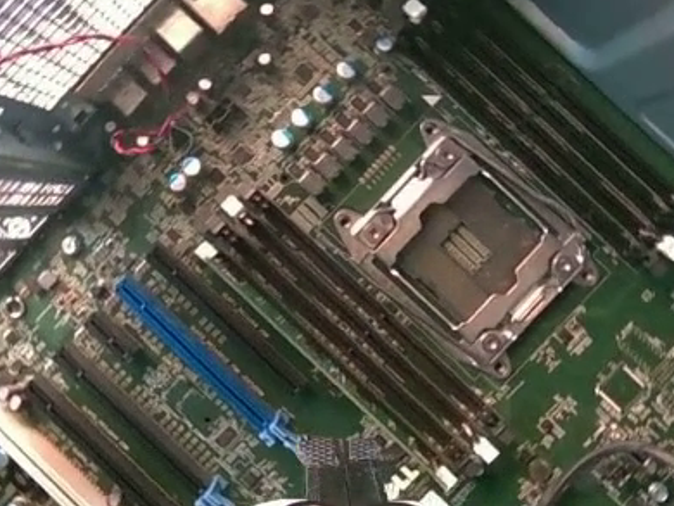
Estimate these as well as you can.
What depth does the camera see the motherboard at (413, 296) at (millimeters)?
308
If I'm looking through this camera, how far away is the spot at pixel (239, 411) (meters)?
0.306
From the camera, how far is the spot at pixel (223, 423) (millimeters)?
314
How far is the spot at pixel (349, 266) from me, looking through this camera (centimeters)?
30.8
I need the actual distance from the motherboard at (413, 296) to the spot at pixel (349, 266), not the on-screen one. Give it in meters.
0.031
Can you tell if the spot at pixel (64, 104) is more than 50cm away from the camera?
no
